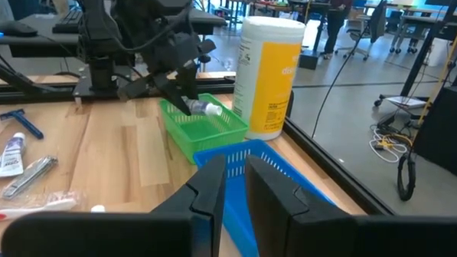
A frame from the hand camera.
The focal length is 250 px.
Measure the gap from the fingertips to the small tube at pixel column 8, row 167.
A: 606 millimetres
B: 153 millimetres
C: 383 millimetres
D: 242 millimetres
C
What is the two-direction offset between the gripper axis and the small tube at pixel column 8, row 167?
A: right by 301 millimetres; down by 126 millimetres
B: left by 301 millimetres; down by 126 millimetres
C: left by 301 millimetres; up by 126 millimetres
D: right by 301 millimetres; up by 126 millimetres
B
